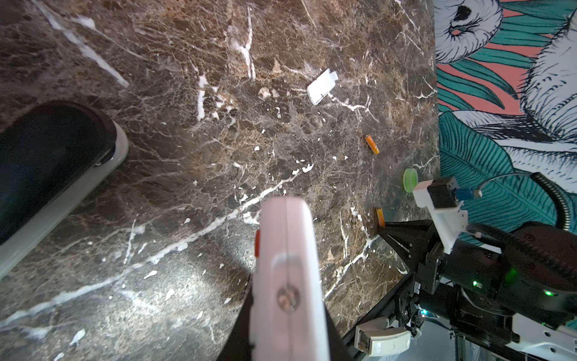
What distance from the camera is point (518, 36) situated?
51.1cm

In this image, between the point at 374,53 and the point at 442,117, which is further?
the point at 442,117

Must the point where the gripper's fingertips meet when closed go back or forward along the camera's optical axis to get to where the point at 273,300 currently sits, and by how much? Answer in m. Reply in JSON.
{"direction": "back", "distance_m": 0.034}

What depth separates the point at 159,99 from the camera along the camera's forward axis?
0.539ft

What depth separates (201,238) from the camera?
183 millimetres

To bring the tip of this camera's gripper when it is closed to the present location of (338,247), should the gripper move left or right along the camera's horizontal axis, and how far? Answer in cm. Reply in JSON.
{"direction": "right", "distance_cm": 8.5}

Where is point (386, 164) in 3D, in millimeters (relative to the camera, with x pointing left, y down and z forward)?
(-204, -18, 398)

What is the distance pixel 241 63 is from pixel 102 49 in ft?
0.36

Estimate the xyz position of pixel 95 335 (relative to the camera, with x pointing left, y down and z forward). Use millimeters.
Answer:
(129, 105, 140)

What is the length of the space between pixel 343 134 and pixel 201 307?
10.80 inches

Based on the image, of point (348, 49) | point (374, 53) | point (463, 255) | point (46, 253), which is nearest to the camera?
point (46, 253)

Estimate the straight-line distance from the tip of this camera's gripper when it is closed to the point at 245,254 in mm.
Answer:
125

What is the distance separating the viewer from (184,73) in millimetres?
176

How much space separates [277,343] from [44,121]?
4.87 inches

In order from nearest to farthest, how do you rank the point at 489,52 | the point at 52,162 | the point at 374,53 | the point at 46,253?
1. the point at 52,162
2. the point at 46,253
3. the point at 374,53
4. the point at 489,52

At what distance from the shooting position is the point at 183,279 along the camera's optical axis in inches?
6.86

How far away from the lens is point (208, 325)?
7.36 inches

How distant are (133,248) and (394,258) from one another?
1.455ft

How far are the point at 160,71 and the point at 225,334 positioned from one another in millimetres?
181

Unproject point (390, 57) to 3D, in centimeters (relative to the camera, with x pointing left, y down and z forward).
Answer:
(-22.0, -22.1, 41.2)

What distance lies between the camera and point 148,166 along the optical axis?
0.522ft

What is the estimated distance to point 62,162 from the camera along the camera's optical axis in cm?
9.0

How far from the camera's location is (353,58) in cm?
33.2

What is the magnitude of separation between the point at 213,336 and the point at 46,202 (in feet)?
0.55

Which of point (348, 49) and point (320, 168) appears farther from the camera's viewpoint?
point (348, 49)

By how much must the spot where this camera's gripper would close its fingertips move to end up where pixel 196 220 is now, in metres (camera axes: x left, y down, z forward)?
(0.076, -0.012, 0.086)
